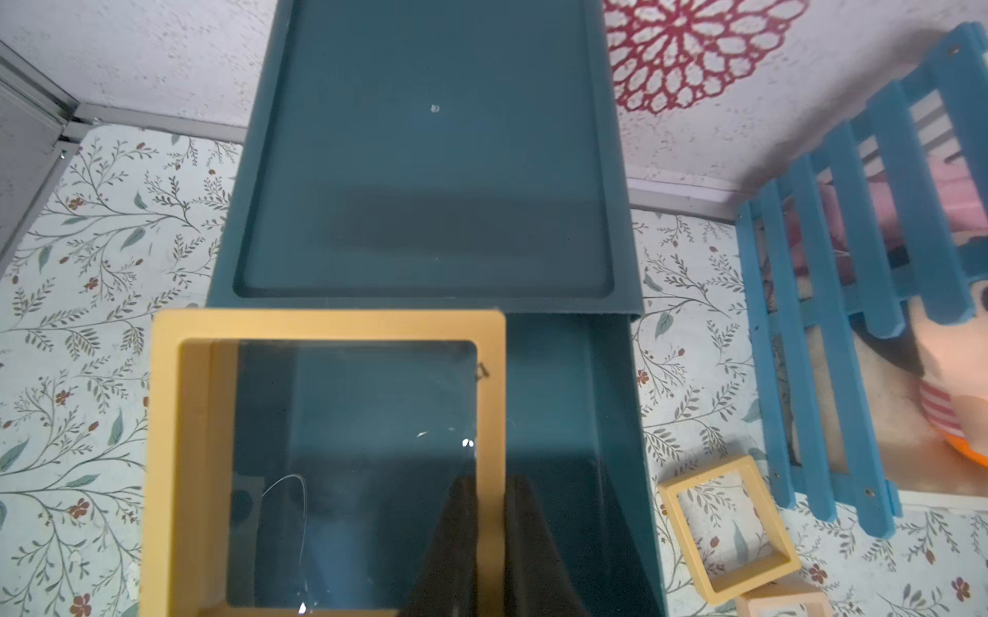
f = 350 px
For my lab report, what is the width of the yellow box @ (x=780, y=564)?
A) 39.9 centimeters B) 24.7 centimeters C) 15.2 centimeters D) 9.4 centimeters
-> D
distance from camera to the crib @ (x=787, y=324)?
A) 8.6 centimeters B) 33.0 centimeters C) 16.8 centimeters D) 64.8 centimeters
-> B
